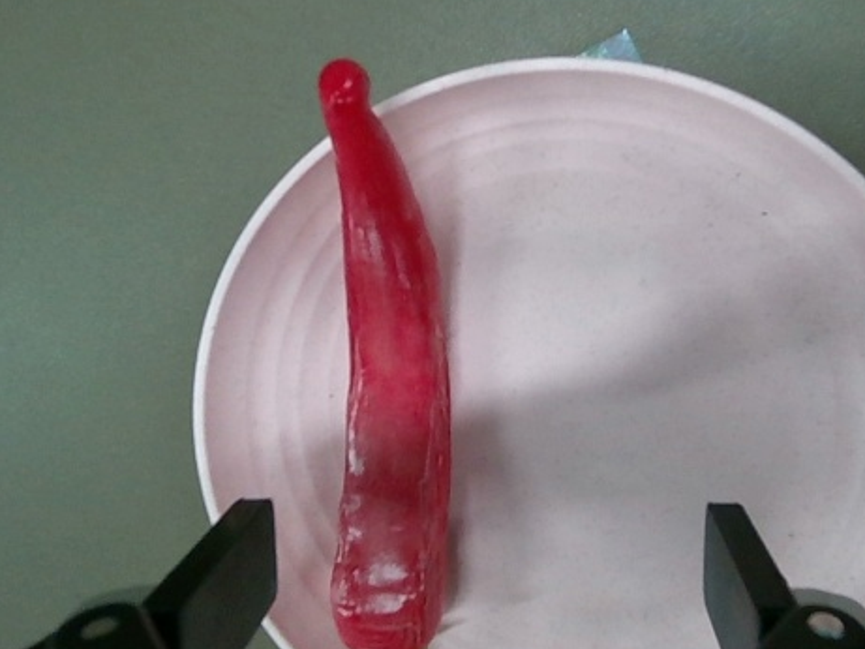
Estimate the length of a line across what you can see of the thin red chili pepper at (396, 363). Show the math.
Real span: about 2.4 cm
Edges: (350, 364), (447, 362)
Span in the image = sqrt((447 - 350)^2 + (364 - 362)^2) = 97 px
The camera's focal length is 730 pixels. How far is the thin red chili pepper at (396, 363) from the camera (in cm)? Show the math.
Depth = focal length * real span / span in the image = 730 * 2.4 / 97 = 18.1 cm
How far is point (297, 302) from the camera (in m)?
0.194
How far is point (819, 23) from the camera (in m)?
0.182
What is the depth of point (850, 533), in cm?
18.8
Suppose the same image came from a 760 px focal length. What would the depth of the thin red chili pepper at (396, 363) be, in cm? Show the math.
Depth = focal length * real span / span in the image = 760 * 2.4 / 97 = 18.8 cm
